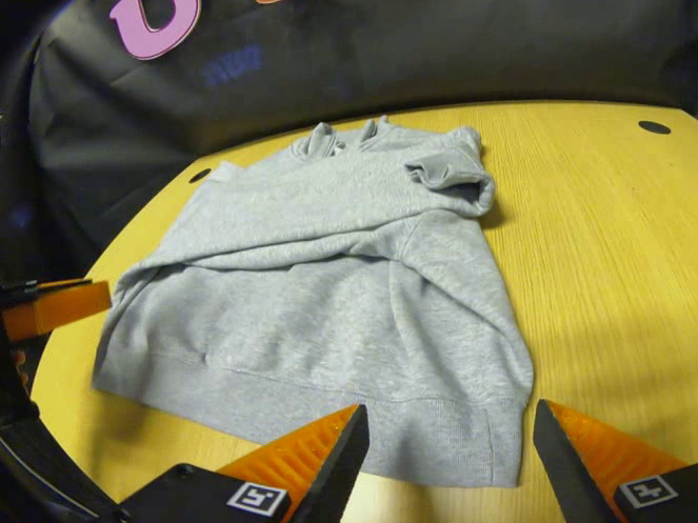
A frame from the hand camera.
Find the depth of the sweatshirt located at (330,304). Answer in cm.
Depth: 25.7 cm.
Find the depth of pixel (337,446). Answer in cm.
Depth: 10.9 cm.
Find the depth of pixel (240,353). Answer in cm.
Depth: 23.9 cm.
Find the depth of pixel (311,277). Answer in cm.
Depth: 27.3 cm.
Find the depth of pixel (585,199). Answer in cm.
Depth: 25.2 cm.
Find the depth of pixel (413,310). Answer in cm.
Depth: 22.3 cm.
